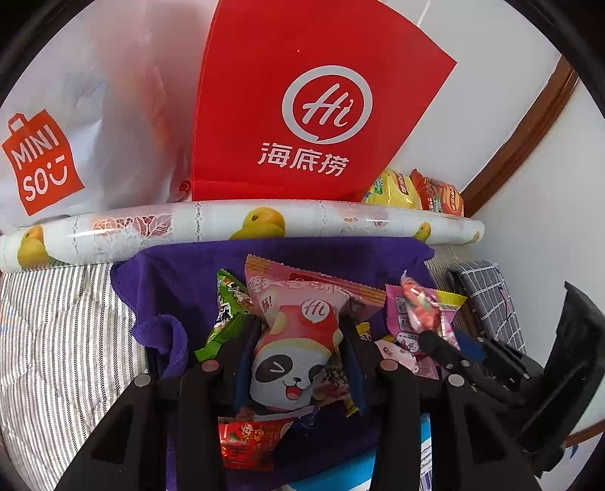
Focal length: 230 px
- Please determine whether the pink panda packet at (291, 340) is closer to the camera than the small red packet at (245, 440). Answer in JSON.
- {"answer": true}
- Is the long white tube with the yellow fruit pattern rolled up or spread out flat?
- It is rolled up.
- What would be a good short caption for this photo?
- Robot gripper over colourful snack packets
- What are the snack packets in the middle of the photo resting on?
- They are resting on a purple cloth.
